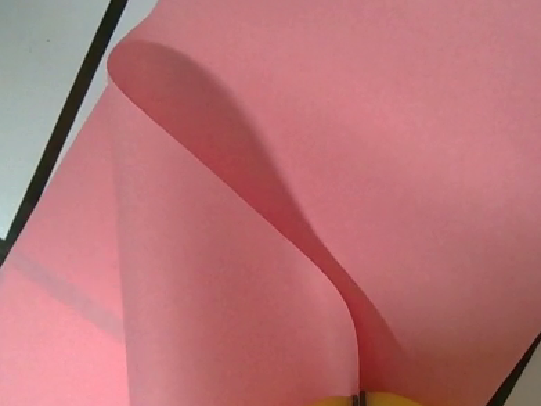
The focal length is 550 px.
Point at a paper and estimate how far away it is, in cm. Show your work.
Location: (390, 108)
Endpoints: (133, 31), (533, 336)
Size in pixels = sqrt((533 - 133)^2 + (336 - 31)^2) = 503 px
True size: about 9.5 cm
Distance = focal length * true size / size in pixels = 550 * 9.5 / 503 = 10.4 cm
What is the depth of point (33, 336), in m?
0.11
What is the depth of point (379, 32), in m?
0.10
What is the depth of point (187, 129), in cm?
10.3
